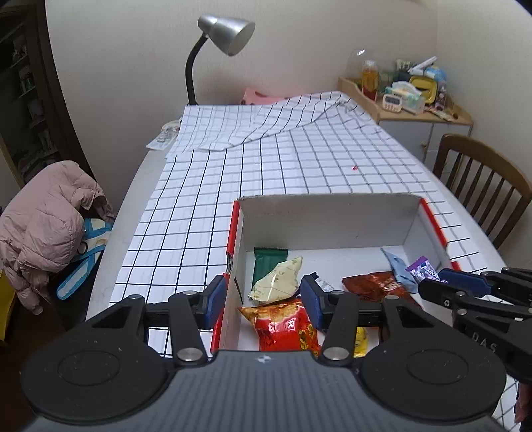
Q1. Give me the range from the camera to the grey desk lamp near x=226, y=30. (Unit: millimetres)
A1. Approx. 571 millimetres

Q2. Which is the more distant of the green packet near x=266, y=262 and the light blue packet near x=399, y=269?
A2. The green packet

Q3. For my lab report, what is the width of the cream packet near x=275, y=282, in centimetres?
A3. Approx. 4.1 centimetres

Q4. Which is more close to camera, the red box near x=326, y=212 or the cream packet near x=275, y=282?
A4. The cream packet

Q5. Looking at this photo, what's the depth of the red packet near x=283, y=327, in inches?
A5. Approx. 9.8 inches

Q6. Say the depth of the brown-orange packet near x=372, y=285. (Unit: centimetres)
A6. Approx. 29.3 centimetres

